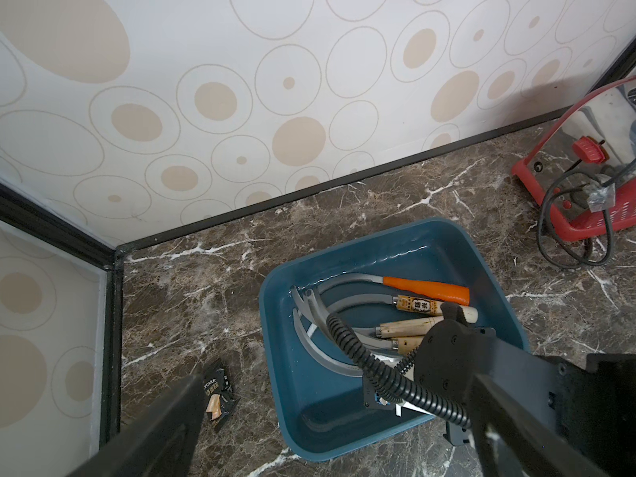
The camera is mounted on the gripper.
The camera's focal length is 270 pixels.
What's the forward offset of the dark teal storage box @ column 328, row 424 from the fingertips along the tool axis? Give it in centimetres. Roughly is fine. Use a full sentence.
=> Depth-wise, along the approach, the dark teal storage box @ column 328, row 424 lies in front of the fingers by 16 cm.
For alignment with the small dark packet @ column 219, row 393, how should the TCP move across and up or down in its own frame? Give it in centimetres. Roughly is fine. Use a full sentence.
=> To center the small dark packet @ column 219, row 393 on the tool axis, the gripper moves 17 cm left and 28 cm down.
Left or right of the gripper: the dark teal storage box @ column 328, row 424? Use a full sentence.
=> Relative to my fingers, the dark teal storage box @ column 328, row 424 is on my left.
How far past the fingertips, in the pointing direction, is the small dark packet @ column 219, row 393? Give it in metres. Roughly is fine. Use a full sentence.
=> The gripper's remaining advance to be level with the small dark packet @ column 219, row 393 is 0.19 m.
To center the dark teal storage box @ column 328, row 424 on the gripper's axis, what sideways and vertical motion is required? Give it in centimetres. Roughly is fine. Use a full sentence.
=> The sideways and vertical offset from the gripper's axis to the dark teal storage box @ column 328, row 424 is 1 cm left and 31 cm down.
